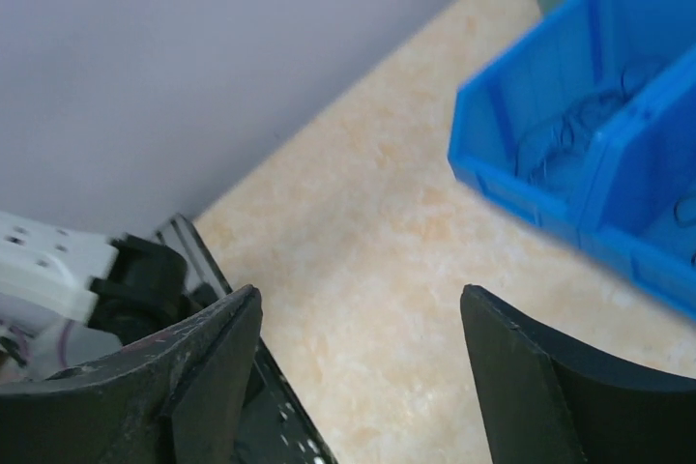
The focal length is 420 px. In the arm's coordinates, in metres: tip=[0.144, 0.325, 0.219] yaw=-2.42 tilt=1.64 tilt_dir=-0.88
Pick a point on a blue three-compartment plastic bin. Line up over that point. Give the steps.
Blue three-compartment plastic bin: pixel (634, 120)
Where the gripper would land: (490, 459)
Gap right in the picture ≈ 0.152 m
Gap up in the picture ≈ 0.155 m
Picture right, in the arm's axes = (cos(yaw), sin(yaw)) = (cos(-2.42), sin(-2.42)) = (-0.751, -0.661)
Picture up, in the arm's axes = (-sin(yaw), cos(yaw)) = (0.661, -0.751)
Move = gap right · picture right + gap up · picture up = 0.152 · (-0.751, -0.661) + 0.155 · (0.661, -0.751) = (-0.012, -0.217) m
Goal = tip + move = (0.144, 0.325) + (-0.012, -0.217) = (0.132, 0.108) m
Distance to move = √((-0.012)² + (-0.217)²) = 0.217 m
Lined up already (within 0.02 m)? 0.217 ≥ 0.02, so no
